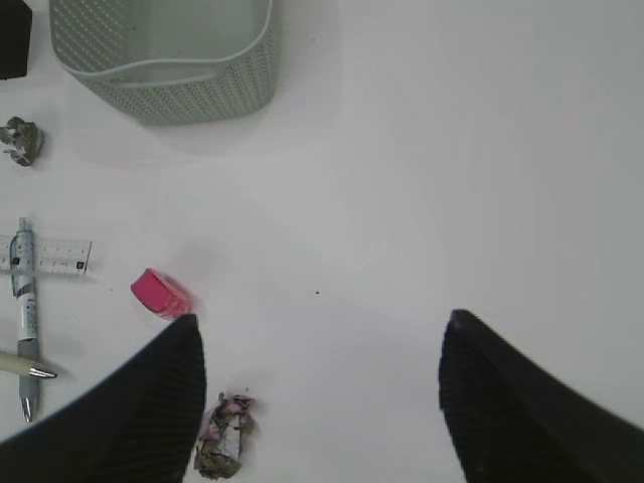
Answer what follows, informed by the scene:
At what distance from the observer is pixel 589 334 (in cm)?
33.5

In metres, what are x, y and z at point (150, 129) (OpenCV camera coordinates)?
(-0.143, -0.077, 0.408)

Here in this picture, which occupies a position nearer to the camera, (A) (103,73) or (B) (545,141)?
(A) (103,73)

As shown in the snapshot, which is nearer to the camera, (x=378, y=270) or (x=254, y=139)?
(x=378, y=270)

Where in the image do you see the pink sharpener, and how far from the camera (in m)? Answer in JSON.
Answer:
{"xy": [161, 295], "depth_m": 0.328}

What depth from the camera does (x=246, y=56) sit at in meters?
0.319

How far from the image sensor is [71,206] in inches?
15.43

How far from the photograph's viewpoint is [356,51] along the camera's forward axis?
16.37 inches

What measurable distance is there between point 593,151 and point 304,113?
0.222 m

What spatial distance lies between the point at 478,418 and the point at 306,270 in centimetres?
27.1

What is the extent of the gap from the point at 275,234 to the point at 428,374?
147 mm

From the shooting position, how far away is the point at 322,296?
357 millimetres

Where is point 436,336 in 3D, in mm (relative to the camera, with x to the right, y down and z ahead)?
(78, 79, 342)

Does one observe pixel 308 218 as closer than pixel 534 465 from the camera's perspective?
No

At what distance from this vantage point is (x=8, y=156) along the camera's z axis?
410mm

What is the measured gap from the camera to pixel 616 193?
1.187 ft

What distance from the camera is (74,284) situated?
1.224 ft

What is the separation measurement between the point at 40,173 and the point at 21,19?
14.5cm
